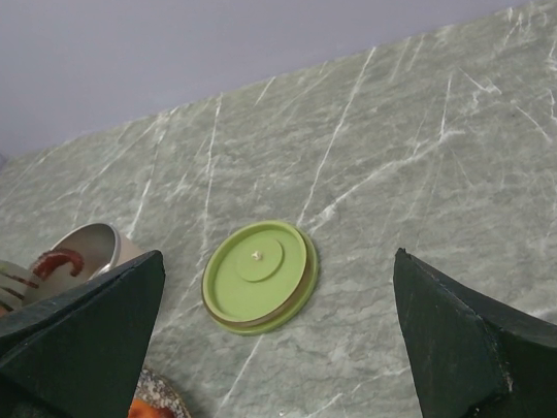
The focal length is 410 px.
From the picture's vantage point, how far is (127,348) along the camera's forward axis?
0.118 meters

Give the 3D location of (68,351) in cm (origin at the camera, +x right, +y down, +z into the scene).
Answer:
(-4.5, 3.1, 8.8)

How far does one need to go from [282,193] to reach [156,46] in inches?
13.27

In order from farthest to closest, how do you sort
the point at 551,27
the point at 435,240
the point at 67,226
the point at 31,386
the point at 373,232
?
1. the point at 67,226
2. the point at 551,27
3. the point at 373,232
4. the point at 435,240
5. the point at 31,386

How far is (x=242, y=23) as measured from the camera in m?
0.552

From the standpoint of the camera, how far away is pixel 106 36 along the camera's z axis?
0.610 meters

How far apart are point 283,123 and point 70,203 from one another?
0.356 metres

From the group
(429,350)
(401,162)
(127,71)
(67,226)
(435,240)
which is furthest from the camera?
(127,71)

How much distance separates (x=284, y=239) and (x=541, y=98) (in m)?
0.273

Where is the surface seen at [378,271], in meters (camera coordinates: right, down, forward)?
(0.082, 0.052, 0.330)

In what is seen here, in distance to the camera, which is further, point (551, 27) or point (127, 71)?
point (127, 71)

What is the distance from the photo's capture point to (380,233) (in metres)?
0.352

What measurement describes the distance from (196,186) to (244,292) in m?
0.195

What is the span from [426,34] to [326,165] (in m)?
0.232

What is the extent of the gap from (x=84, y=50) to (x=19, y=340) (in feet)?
2.212

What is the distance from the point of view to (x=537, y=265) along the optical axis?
0.913ft

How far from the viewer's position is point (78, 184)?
0.654 m

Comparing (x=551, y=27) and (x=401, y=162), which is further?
(x=551, y=27)

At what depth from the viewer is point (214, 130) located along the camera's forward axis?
0.577 metres

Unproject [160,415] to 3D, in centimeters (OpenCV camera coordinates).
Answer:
(-9.0, 15.7, 30.8)

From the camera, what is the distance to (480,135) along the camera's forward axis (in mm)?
371

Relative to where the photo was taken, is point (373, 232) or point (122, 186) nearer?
point (373, 232)

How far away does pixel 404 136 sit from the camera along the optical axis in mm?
411
